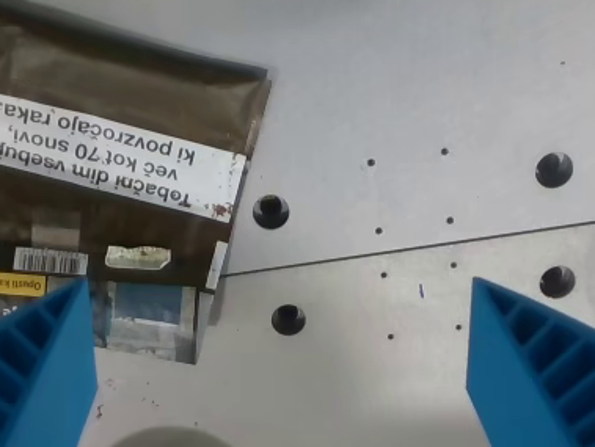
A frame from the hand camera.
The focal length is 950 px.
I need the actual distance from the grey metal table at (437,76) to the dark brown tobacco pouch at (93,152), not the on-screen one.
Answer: 16.7 centimeters
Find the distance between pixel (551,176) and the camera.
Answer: 47.2 centimeters
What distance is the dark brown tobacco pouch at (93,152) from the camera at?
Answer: 45.9 centimeters
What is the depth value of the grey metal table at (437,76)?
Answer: 45.3 centimeters
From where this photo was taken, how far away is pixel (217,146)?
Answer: 45.8 centimeters
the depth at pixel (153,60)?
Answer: 44.5 centimeters
